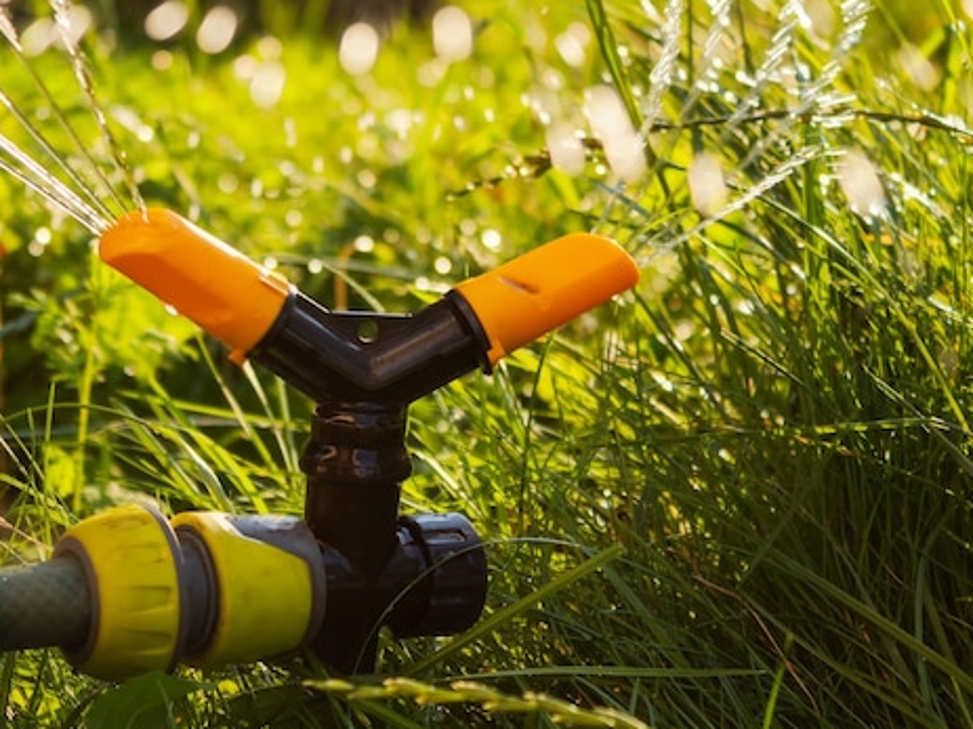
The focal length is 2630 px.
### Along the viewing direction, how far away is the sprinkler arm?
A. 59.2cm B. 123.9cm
A

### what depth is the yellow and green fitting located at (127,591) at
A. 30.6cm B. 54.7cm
B

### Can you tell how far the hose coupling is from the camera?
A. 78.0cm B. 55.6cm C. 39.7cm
B

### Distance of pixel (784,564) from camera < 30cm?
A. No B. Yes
A

